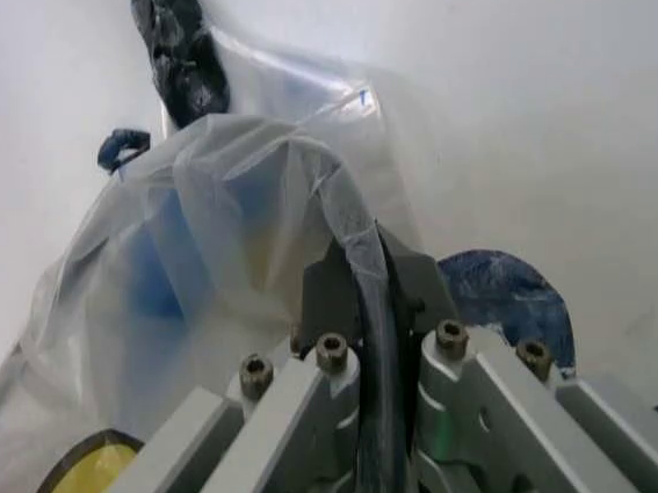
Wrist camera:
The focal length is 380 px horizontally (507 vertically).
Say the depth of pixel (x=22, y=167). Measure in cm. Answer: around 39.0 centimetres
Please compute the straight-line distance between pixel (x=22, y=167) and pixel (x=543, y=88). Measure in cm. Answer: around 52.5 centimetres
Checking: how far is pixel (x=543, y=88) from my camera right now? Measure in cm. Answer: around 34.5 centimetres
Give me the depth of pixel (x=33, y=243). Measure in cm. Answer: around 42.3 centimetres
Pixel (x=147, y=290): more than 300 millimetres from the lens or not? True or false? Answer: false
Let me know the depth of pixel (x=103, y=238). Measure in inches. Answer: around 6.4 inches
